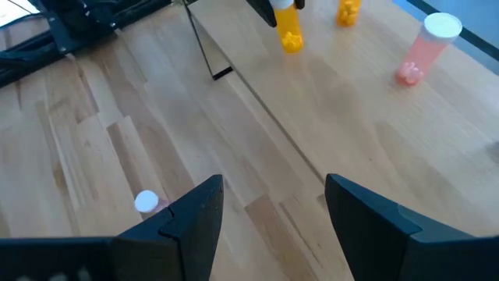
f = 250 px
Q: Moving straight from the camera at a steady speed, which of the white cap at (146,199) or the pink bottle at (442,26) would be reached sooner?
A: the pink bottle
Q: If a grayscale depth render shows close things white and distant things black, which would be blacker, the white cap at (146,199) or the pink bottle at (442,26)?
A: the white cap
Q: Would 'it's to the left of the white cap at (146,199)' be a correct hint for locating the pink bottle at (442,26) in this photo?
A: no
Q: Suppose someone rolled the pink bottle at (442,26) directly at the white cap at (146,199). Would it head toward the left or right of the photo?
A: left
